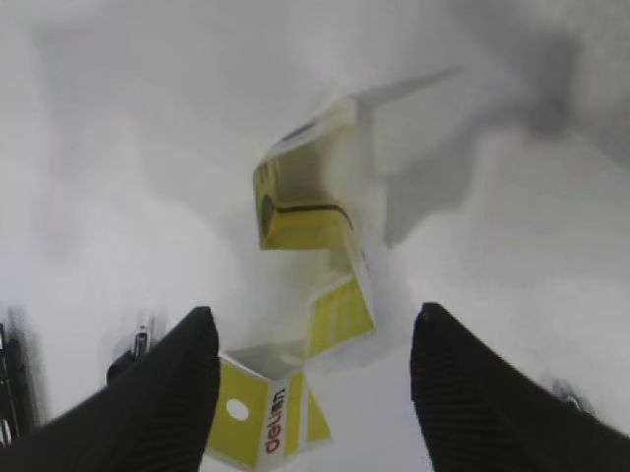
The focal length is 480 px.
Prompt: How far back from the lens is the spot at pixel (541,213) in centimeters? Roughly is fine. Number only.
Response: 15

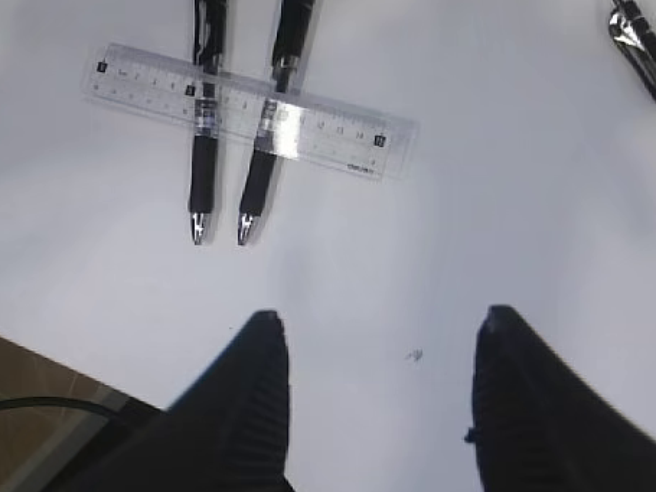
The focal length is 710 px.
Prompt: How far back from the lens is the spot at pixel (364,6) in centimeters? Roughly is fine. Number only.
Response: 34

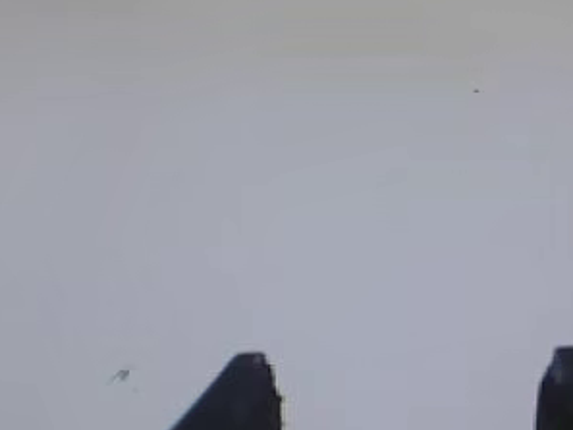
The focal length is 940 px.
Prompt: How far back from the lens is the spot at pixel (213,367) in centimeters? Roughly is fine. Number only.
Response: 37

